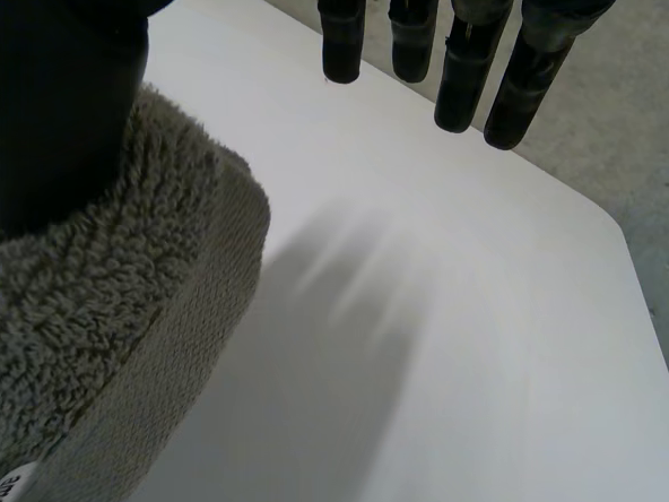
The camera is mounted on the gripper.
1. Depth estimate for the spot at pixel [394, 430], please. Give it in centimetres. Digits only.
21.0
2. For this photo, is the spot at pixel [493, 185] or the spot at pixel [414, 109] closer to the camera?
spot at pixel [493, 185]
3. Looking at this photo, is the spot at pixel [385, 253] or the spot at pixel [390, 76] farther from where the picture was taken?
spot at pixel [390, 76]
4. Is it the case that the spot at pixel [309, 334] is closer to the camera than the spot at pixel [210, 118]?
yes
